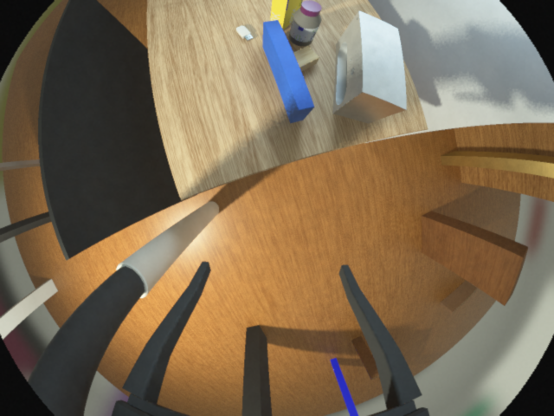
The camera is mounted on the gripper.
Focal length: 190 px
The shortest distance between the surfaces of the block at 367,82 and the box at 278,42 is 5 cm.
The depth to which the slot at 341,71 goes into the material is 2 cm.
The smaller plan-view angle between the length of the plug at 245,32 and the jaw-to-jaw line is 56°.
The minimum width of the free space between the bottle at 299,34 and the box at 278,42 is 3 cm.
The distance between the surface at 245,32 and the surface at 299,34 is 10 cm.
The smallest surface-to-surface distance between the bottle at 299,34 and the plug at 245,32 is 6 cm.
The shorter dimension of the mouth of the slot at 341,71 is 4 cm.
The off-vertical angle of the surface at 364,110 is 0°.
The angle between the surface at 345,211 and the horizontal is 0°.
